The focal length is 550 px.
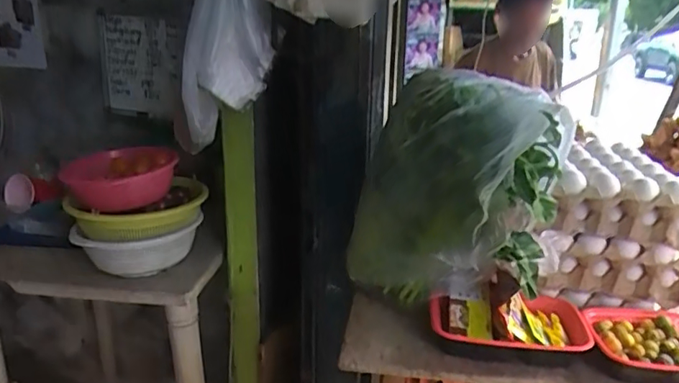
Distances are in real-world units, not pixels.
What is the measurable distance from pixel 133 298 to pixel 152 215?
18.5 cm

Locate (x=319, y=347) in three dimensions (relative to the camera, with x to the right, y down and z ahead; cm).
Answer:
(-4.6, 35.3, 123.7)

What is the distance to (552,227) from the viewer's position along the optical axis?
2.667 ft

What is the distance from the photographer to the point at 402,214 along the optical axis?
824mm

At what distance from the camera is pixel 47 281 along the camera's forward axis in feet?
3.707

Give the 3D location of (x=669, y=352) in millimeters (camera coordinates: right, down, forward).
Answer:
(439, 214, 727)

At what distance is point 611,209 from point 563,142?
6.60 inches

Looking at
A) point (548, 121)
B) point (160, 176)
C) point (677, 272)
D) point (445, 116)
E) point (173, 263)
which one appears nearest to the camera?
point (548, 121)

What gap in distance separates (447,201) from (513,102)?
0.152 metres

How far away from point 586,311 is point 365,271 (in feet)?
1.118

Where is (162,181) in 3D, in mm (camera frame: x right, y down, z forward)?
(-350, -19, 1079)

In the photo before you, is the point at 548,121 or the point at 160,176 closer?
the point at 548,121

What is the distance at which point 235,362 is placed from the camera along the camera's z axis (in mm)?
1326

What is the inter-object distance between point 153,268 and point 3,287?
36.69 inches

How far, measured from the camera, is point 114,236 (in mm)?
1075

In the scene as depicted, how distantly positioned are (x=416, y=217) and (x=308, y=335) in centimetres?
56.0

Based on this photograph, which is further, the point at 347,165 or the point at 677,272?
the point at 347,165

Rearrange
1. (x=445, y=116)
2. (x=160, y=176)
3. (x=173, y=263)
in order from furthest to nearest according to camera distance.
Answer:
(x=173, y=263), (x=160, y=176), (x=445, y=116)

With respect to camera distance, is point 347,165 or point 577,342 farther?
point 347,165

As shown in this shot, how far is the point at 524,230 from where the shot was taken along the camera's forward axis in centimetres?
80.1

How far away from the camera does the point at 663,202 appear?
782mm

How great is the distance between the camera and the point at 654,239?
0.823 meters

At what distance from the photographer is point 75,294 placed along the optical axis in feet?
3.664
